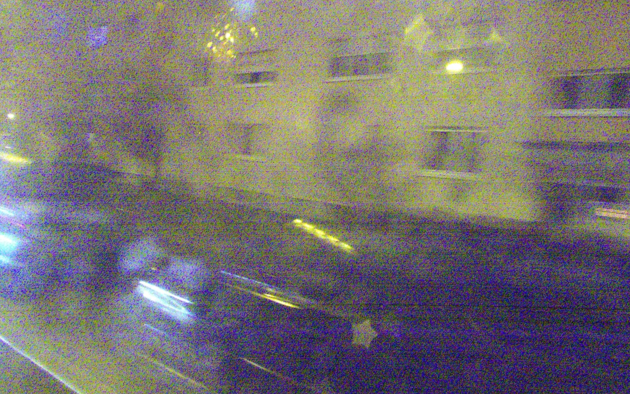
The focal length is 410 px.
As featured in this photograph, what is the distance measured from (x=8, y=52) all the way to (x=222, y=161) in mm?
18986

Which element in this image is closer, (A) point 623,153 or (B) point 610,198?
(A) point 623,153

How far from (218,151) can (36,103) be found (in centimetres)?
1465

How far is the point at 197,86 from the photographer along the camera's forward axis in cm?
1890

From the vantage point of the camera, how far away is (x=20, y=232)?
460 cm

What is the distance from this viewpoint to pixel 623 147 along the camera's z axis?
8620 mm

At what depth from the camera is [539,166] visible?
9.19 meters

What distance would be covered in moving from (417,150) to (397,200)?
1.49 m

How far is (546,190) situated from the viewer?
9.93m

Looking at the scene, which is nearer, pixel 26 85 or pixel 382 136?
pixel 382 136

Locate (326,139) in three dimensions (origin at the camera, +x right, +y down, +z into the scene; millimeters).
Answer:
(417, -1882, 13869)

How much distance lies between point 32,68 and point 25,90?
1.28 metres

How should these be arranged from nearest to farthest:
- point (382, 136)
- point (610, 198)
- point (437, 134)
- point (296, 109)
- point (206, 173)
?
point (610, 198) < point (437, 134) < point (382, 136) < point (296, 109) < point (206, 173)

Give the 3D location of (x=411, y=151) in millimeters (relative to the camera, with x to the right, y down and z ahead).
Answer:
(2813, -1275, 11667)

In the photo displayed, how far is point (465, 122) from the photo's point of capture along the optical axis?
1071 cm

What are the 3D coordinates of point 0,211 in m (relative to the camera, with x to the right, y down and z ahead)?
(-3.23, 0.15, 4.52)

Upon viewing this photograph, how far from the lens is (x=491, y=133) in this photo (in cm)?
1022

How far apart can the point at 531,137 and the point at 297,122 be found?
7.78 meters

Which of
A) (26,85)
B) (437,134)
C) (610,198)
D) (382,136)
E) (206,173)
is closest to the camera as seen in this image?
(610,198)

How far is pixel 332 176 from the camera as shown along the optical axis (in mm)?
13491

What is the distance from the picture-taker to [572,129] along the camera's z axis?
30.6 ft

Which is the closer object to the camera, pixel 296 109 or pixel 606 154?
pixel 606 154

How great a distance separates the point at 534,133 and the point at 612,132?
1610mm
